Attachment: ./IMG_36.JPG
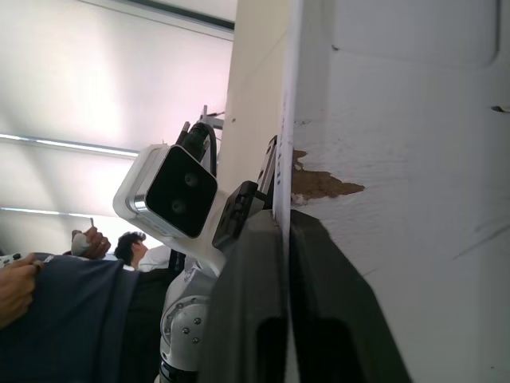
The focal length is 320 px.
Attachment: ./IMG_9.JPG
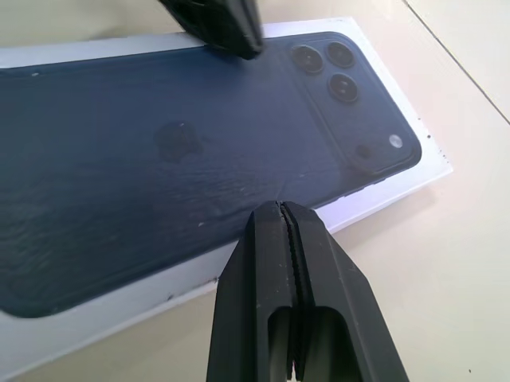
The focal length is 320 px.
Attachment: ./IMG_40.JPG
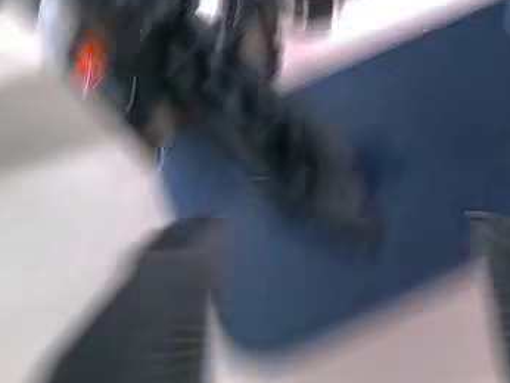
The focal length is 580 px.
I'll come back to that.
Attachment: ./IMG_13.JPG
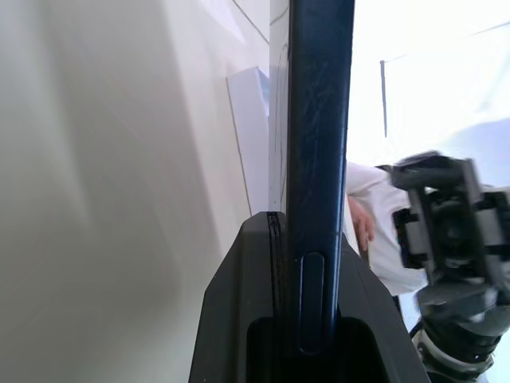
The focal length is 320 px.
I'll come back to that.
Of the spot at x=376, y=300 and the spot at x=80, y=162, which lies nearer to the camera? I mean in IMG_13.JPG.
The spot at x=376, y=300.
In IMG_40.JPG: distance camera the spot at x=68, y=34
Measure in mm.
~181 mm.
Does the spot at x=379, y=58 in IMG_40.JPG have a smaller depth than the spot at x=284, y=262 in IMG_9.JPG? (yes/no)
No.
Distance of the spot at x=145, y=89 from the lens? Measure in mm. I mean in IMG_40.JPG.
~175 mm.
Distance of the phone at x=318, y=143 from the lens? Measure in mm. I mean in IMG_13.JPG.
~54 mm.
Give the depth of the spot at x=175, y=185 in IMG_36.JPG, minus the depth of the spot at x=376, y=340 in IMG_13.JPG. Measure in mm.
113 mm.
